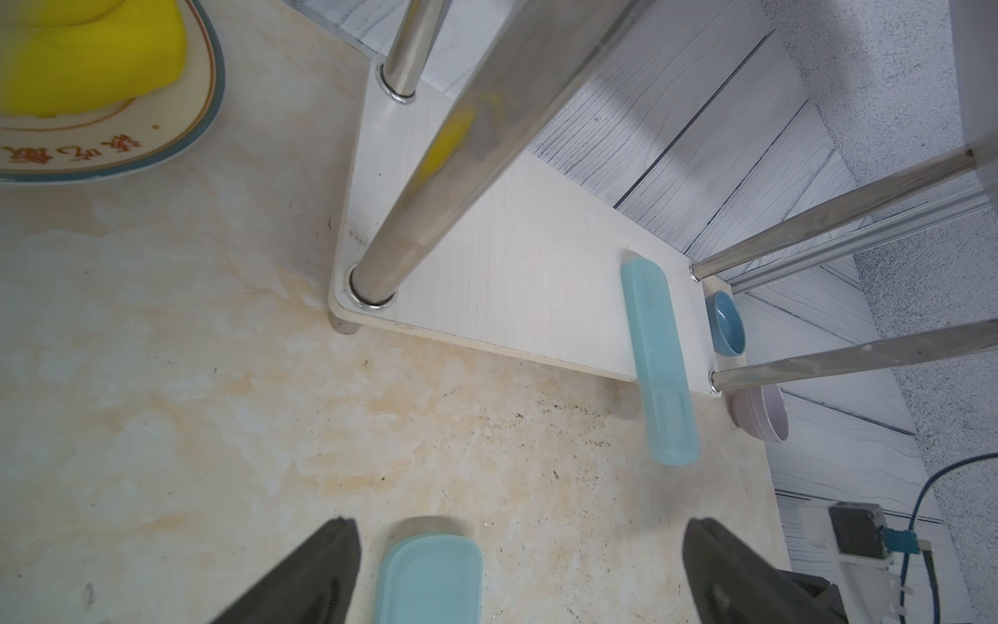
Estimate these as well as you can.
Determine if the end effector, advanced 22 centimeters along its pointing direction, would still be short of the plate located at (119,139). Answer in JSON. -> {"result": false}
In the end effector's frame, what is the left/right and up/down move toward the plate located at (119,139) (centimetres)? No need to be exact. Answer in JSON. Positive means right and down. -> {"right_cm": -22, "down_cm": -9}
